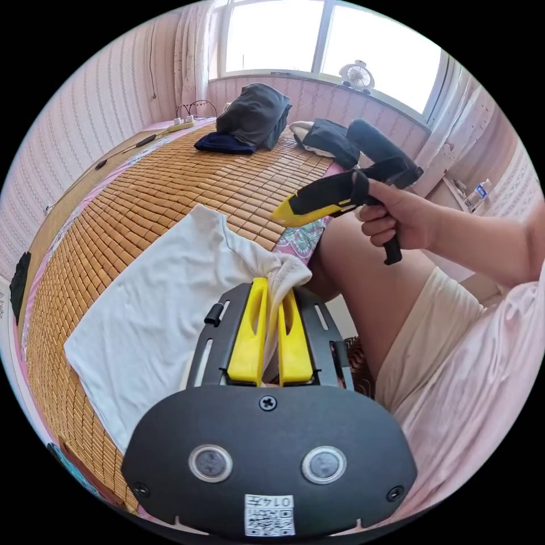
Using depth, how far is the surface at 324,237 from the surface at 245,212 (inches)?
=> 6.6 in
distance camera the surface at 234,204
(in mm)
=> 311 mm
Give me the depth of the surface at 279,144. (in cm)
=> 48.0 cm
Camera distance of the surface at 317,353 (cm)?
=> 6.8 cm
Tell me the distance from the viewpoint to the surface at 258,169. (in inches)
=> 15.0 in
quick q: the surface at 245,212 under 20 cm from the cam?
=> no
